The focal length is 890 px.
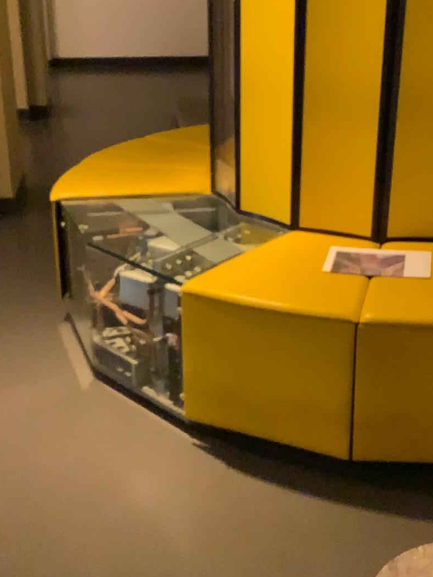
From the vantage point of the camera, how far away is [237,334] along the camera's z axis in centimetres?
241

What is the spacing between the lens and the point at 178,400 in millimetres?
2636

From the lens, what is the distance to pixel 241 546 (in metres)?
2.17

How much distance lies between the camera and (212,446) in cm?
259

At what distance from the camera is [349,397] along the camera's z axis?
2312 millimetres

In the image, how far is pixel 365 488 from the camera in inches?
94.2

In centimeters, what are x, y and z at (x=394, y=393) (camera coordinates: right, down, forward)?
(46, 27, 230)

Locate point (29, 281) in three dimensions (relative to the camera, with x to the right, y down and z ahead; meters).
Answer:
(-0.80, -0.03, 3.81)

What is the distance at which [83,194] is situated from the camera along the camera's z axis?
11.0 feet

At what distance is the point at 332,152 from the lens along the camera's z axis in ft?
8.94

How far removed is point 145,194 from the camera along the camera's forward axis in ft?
11.1

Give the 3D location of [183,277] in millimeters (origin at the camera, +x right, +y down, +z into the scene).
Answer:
(-99, -35, 2660)
